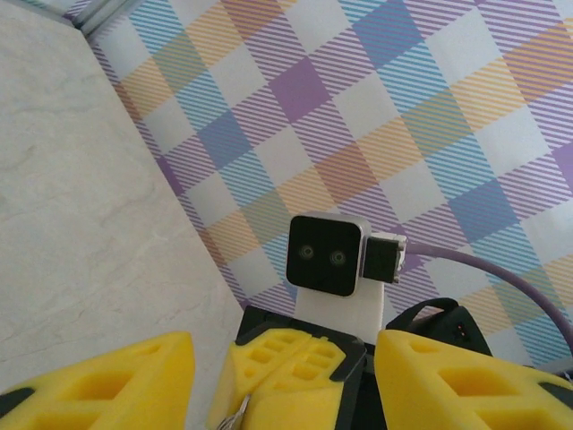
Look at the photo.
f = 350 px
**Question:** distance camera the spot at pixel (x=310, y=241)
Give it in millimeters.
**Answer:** roughly 193 mm

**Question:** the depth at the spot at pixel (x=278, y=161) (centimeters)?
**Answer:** roughly 69 cm

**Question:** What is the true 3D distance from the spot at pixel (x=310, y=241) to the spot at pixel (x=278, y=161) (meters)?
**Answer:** roughly 0.51 m

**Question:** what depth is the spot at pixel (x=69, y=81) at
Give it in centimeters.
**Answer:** roughly 56 cm

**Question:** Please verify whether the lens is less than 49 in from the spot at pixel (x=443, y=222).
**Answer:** yes

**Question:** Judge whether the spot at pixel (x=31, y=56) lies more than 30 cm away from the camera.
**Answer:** yes

